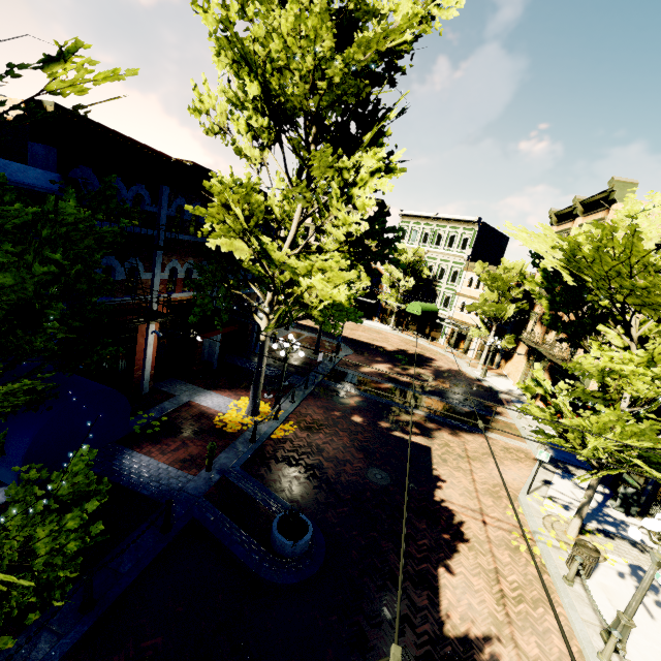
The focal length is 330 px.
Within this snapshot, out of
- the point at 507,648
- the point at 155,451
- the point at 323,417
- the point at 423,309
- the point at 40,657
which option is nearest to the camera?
the point at 40,657

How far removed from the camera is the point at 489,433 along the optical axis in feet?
59.6

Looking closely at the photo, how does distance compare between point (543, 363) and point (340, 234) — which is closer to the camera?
point (340, 234)

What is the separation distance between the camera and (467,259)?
36.6 meters

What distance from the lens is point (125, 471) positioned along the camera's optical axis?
9688 mm

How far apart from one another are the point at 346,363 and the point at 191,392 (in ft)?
39.8

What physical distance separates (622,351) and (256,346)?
754 inches

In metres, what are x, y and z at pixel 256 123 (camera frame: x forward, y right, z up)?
(9.61, -2.15, 6.02)

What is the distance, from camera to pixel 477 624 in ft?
25.5

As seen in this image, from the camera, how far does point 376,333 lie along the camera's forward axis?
123 ft

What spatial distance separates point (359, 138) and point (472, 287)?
93.3 feet

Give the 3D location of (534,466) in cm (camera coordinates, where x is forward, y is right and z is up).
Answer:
(1544, 953, -634)

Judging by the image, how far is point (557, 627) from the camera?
26.7 feet

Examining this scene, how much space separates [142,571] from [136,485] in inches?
105

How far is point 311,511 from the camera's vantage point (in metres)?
9.97

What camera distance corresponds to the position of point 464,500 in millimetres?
12102

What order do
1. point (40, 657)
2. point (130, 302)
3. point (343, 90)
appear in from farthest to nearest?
point (130, 302)
point (343, 90)
point (40, 657)

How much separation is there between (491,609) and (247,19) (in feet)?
53.7

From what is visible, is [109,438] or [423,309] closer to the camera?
[109,438]

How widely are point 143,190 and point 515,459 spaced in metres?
19.6

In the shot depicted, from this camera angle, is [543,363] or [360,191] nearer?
[360,191]

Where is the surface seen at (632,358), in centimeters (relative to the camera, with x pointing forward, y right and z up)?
(826, 755, -71)

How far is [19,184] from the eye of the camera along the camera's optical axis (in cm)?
667
